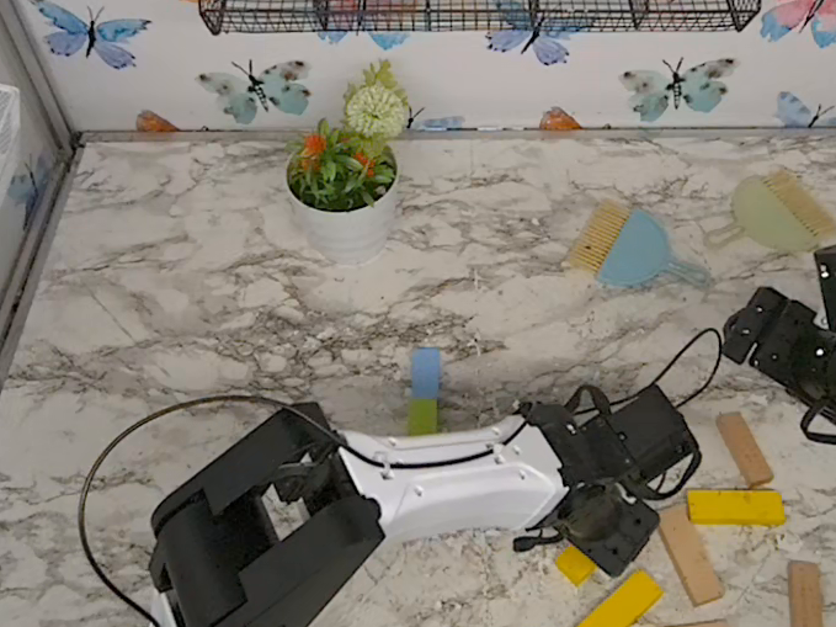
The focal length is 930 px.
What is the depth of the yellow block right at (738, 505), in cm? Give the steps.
True size: about 9.5 cm
Edge pixels: (688, 505), (787, 505)
Size in pixels = 787 - 688 = 99 px
Depth = focal length * true size / size in pixels = 930 * 9.5 / 99 = 89.2 cm
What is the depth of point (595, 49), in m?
1.18
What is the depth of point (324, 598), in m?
0.50
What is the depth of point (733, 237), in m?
1.13
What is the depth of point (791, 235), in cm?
112.7
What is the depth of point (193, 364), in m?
1.02
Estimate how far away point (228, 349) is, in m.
1.03
